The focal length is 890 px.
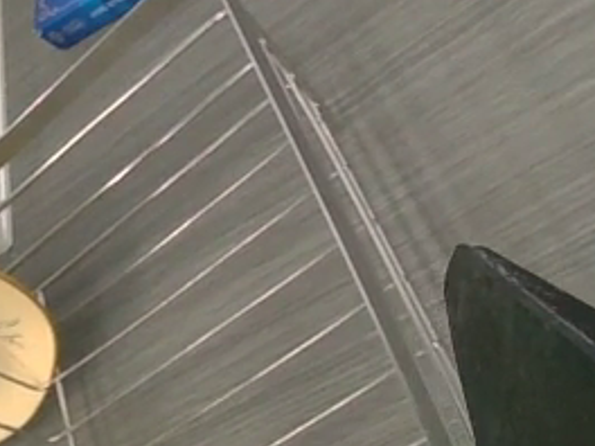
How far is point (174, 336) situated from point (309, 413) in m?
0.09

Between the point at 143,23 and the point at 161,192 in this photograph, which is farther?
the point at 161,192

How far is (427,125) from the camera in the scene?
40.3 cm

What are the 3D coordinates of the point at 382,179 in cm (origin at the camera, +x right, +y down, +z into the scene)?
(3.8, -2.0, 40.9)

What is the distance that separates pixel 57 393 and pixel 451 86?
271 millimetres

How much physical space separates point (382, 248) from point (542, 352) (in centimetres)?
26.1

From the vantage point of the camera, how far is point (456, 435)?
1.165 feet

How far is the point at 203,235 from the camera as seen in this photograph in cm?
46.1

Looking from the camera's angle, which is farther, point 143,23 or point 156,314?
point 156,314

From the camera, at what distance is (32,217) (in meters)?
0.55

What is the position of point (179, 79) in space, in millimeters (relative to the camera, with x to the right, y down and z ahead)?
(-69, -83, 506)

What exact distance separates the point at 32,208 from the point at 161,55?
13.0 centimetres

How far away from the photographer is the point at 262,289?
1.410ft

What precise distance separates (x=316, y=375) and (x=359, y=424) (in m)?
0.03

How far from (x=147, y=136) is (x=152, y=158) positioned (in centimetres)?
1.6

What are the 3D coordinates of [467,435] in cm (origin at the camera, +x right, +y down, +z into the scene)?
(6.4, 8.1, 35.2)

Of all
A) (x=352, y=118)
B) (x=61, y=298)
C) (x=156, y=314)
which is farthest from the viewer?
(x=61, y=298)

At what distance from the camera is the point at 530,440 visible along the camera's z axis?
11.7 centimetres

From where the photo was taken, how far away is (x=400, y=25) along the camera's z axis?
427mm

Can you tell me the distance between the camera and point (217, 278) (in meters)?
0.45

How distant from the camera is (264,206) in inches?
17.46

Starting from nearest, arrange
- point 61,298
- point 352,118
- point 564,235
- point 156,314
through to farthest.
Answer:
point 564,235 < point 352,118 < point 156,314 < point 61,298

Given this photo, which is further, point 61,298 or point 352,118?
point 61,298
